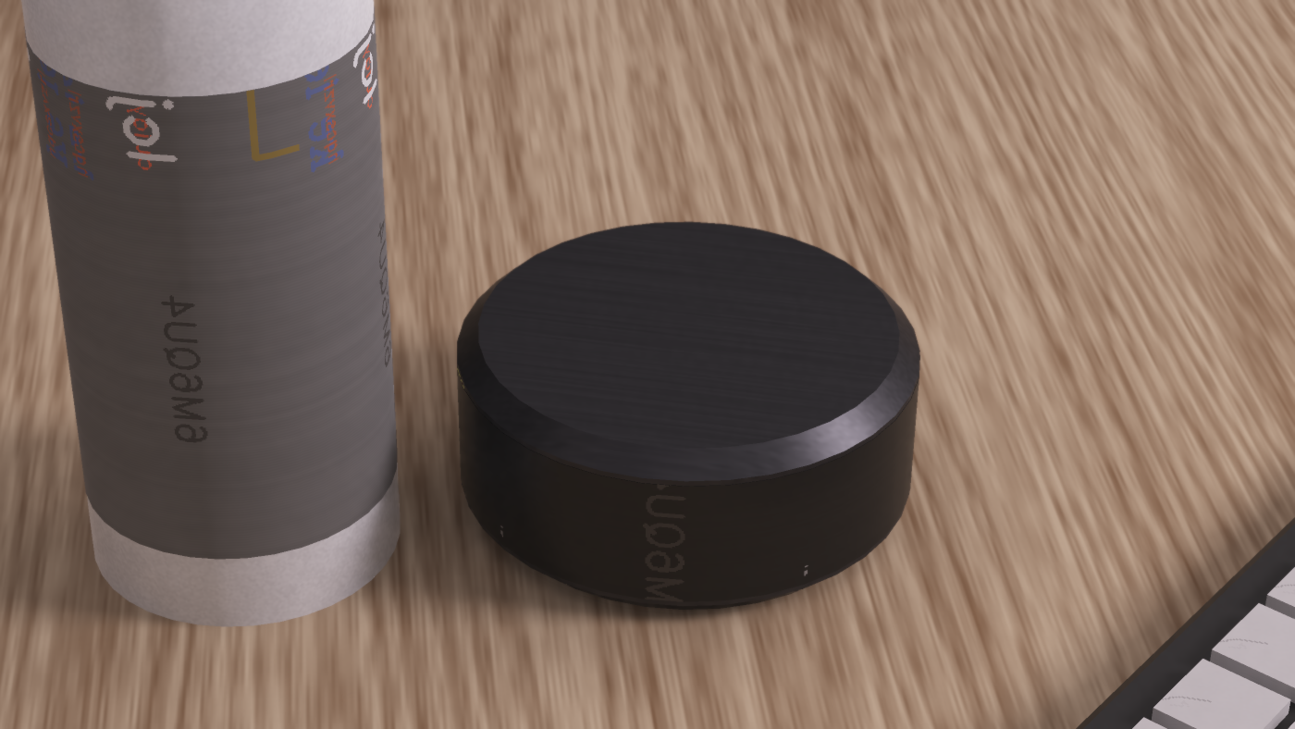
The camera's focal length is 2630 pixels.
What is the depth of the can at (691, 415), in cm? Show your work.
True size: about 8.2 cm
Edges: (459, 415), (916, 415)
Apparent size = 916 - 459 = 457 px
Depth = focal length * true size / apparent size = 2630 * 8.2 / 457 = 47.2 cm
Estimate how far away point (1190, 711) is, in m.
0.419
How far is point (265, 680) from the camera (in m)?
0.450
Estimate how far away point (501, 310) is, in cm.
48.4
